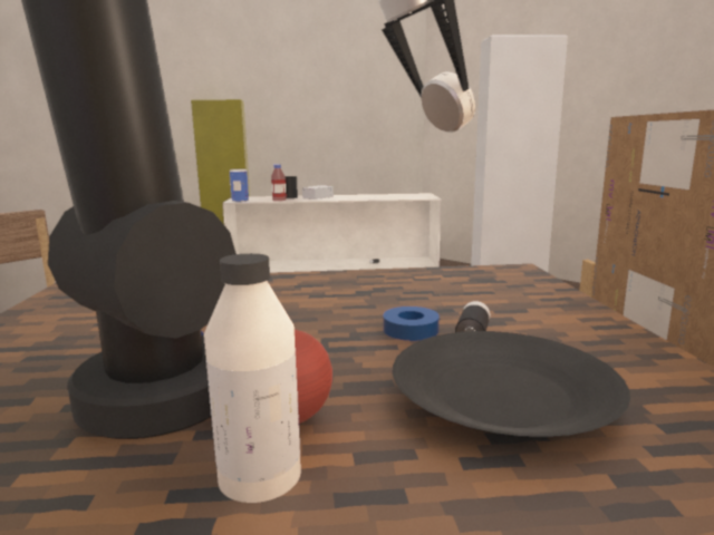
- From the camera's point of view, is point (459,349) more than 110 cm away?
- No.
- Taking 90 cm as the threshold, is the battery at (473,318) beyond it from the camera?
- No.
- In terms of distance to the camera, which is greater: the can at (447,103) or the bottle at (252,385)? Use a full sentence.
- Of the can at (447,103) and the bottle at (252,385), the one sitting further away is the can.
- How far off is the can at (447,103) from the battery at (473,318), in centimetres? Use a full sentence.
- The estimated distance from the can at (447,103) to the battery at (473,318) is 35.5 cm.
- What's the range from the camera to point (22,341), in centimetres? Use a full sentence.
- Looking through the camera, point (22,341) is about 59.2 cm away.
